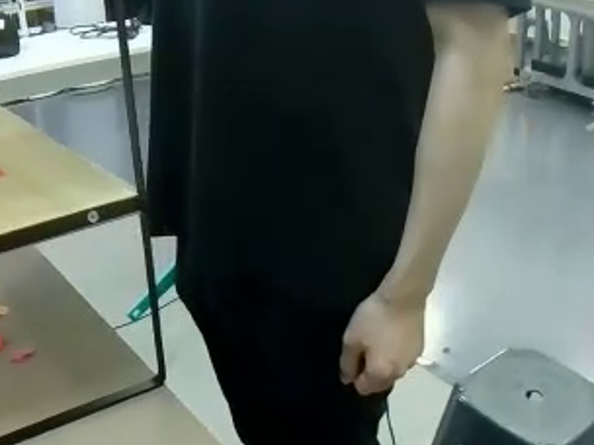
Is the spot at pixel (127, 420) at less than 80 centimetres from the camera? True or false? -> true
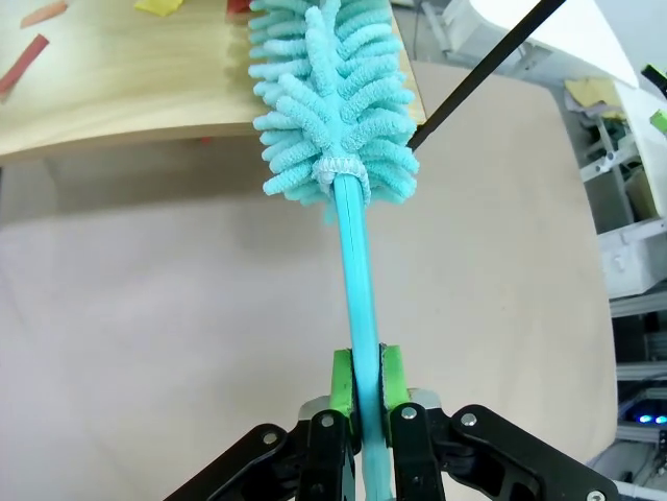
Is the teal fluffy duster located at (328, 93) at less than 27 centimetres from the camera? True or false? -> true
